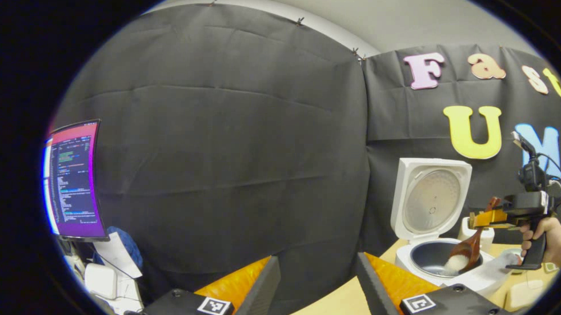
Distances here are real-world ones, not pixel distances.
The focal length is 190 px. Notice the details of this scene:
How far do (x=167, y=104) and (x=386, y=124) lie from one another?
116.3cm

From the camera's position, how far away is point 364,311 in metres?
0.262

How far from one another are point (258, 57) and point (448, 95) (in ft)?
3.398

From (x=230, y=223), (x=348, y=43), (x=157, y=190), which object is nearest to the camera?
(x=157, y=190)

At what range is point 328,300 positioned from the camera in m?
0.350

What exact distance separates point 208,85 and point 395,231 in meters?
0.855

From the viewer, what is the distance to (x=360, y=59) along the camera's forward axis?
49.28 inches

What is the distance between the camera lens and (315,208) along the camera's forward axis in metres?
0.847

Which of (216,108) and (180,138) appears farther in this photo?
(216,108)

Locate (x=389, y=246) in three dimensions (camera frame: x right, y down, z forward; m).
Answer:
(0.647, 0.605, 0.831)

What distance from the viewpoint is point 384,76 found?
3.417 feet

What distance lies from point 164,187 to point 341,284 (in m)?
1.190

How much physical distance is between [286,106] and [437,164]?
667 mm

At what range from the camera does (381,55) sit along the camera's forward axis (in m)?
1.080

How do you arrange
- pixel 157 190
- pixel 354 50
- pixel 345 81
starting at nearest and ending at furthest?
pixel 157 190 → pixel 345 81 → pixel 354 50

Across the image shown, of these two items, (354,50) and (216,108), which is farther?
(354,50)

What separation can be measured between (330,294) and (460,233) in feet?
1.687

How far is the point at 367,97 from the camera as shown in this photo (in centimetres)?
115.8

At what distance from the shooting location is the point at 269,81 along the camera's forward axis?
0.781 metres

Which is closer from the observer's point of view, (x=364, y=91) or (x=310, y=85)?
(x=310, y=85)

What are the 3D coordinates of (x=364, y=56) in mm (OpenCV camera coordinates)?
(684, -1067, 1281)

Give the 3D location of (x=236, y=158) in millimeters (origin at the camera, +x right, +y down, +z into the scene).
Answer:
(-170, 3, 686)

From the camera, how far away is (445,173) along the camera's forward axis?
1.082 feet
